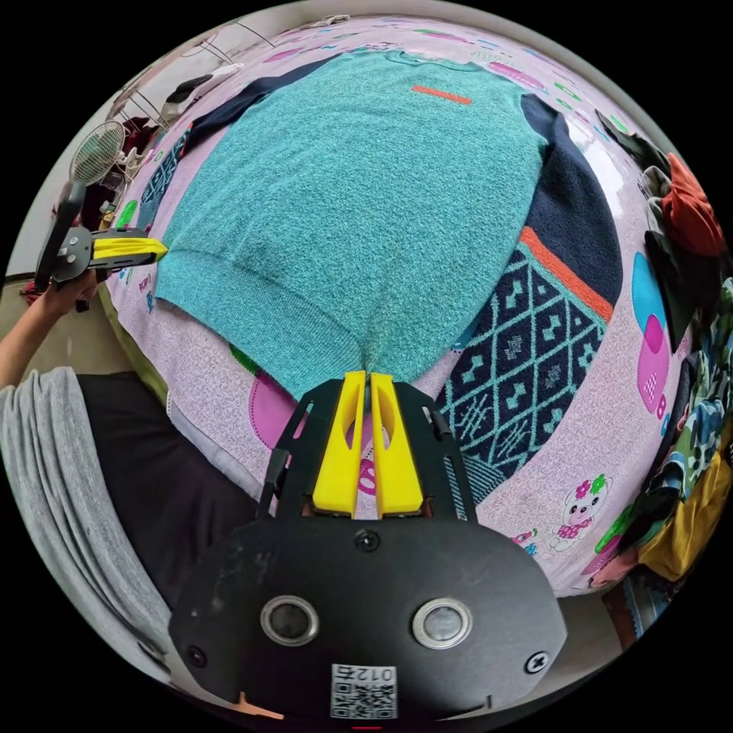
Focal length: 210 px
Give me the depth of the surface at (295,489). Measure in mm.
That's 61mm.
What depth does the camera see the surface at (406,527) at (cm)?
Close to 4.7cm.
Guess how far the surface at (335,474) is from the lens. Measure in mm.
It's about 68mm away.
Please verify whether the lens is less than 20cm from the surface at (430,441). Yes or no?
Yes
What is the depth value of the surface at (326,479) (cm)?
The camera is 6.6cm from the surface at (326,479).
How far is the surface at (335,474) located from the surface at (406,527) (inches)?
Around 1.2in, point to point.
